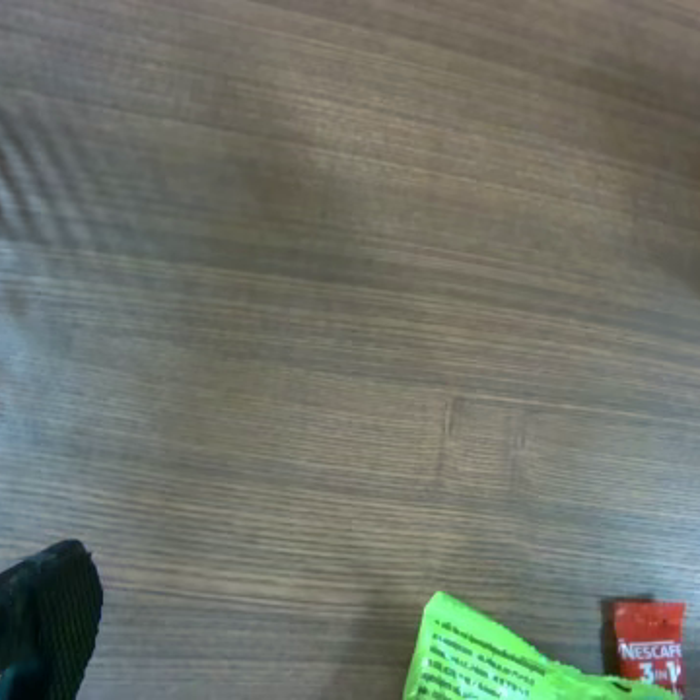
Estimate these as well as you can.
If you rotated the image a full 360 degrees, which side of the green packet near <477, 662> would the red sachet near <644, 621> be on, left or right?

right

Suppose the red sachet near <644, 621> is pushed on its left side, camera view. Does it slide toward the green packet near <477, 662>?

no

